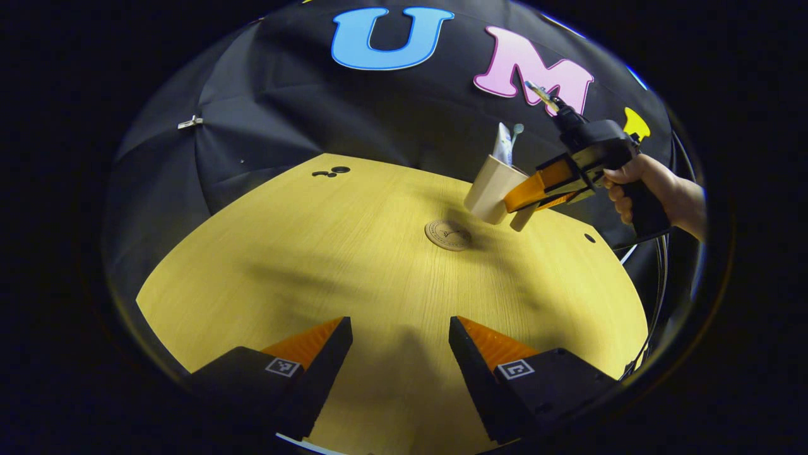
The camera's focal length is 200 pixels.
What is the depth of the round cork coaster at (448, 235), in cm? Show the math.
Physical span ≈ 9.2 cm
Edge pixels: (426, 224), (470, 246)
Span in the image = √((470 - 426)² + (246 - 224)²) = 49 px
Distance from the camera = focal length · physical span / span in the image = 200 · 9.2 / 49 = 37.6 cm
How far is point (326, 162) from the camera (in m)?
0.552
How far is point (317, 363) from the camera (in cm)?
7.7
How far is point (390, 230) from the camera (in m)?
0.345
